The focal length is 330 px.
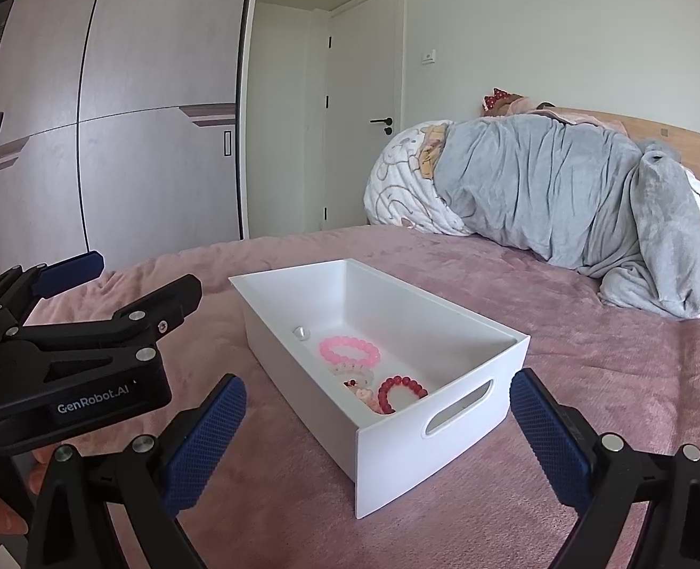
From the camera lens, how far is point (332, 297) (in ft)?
1.571

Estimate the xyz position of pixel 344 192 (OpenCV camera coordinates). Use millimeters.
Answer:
(-45, -705, 2455)

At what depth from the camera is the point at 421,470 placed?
21.7cm

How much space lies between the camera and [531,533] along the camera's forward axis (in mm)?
153

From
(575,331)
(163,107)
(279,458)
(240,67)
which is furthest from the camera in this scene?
(240,67)

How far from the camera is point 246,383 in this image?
33.9 cm

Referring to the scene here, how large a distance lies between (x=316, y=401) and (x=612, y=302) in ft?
2.057

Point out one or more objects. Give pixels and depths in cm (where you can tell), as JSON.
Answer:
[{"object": "red bracelet", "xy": [402, 392]}, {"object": "small silvery ring", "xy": [301, 333]}, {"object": "grey duvet", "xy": [566, 208], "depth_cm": 66.6}, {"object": "pink bedspread", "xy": [486, 529], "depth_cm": 16.8}, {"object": "white bin", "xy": [433, 450], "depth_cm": 21.6}, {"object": "pink bracelet", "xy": [350, 350]}]

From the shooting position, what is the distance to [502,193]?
0.769 meters

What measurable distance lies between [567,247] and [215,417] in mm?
851

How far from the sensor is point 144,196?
1409mm

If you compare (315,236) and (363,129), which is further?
(363,129)

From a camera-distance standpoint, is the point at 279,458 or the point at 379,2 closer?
the point at 279,458

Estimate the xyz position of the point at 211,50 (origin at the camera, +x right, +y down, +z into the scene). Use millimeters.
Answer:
(-785, -1252, 1323)

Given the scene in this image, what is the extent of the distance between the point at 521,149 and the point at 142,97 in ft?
5.594

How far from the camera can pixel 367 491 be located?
0.621 ft

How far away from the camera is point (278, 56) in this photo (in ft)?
6.698

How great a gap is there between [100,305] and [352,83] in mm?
2261
